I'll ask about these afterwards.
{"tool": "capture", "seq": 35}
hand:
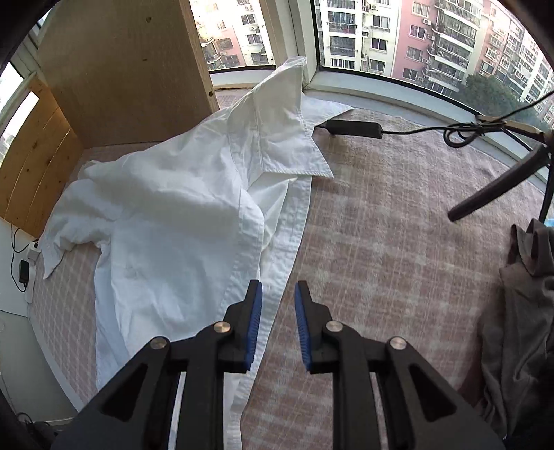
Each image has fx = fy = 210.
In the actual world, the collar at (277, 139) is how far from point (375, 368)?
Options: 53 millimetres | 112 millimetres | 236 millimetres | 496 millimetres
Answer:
236 millimetres
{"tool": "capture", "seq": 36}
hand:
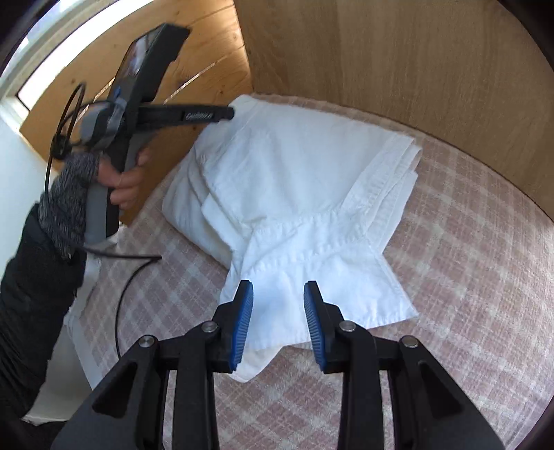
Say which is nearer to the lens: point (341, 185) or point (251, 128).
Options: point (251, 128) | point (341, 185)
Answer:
point (341, 185)
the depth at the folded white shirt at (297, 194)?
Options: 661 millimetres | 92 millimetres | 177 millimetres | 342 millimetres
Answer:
177 millimetres
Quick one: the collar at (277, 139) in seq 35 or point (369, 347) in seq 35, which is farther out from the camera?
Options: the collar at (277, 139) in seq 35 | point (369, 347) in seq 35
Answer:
the collar at (277, 139) in seq 35
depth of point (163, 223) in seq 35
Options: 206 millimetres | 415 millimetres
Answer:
206 millimetres
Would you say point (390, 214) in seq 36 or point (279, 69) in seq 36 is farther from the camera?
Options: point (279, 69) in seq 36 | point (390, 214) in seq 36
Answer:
point (279, 69) in seq 36
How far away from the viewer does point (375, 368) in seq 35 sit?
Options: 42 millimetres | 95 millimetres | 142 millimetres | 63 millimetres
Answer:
63 millimetres
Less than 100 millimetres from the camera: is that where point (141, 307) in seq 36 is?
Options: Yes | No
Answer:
No
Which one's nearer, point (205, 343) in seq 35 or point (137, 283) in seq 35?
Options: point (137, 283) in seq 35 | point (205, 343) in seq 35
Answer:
point (205, 343) in seq 35
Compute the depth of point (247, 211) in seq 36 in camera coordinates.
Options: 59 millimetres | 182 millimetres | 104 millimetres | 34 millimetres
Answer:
182 millimetres
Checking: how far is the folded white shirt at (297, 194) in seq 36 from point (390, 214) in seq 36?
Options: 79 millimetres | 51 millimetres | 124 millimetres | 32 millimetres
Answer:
79 millimetres
